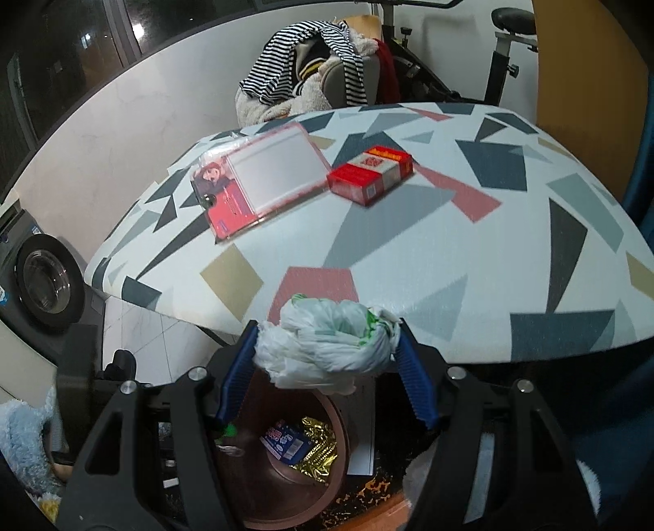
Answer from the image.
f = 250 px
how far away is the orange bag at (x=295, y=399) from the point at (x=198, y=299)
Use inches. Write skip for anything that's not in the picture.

skip

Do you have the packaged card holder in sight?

yep

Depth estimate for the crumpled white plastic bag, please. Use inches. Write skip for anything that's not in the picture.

3.9 inches

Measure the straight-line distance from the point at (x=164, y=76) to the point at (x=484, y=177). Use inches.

51.4 inches

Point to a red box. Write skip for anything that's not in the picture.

(x=370, y=173)

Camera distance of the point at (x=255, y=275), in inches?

8.9 inches

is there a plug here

nope

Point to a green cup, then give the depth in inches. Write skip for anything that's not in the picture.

skip

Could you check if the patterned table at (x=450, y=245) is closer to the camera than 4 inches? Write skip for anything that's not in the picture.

nope

